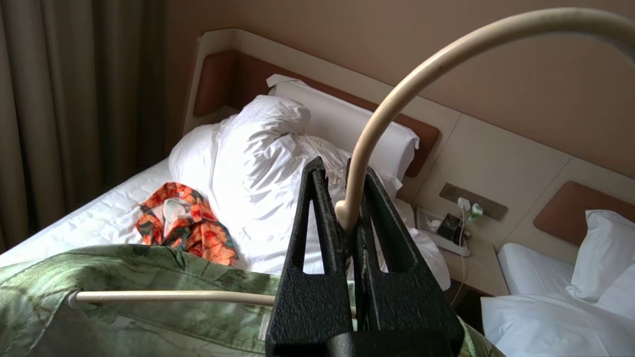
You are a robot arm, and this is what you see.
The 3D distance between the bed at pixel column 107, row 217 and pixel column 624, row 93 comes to 7.0 feet.
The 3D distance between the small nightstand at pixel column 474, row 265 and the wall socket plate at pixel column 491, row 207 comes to 1.1 feet.
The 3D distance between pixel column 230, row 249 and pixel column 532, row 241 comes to 5.5 feet.
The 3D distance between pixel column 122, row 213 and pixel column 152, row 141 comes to 3.7 feet.
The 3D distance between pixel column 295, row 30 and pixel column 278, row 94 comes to 1.4 feet.
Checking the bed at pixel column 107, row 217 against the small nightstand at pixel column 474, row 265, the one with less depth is the bed.
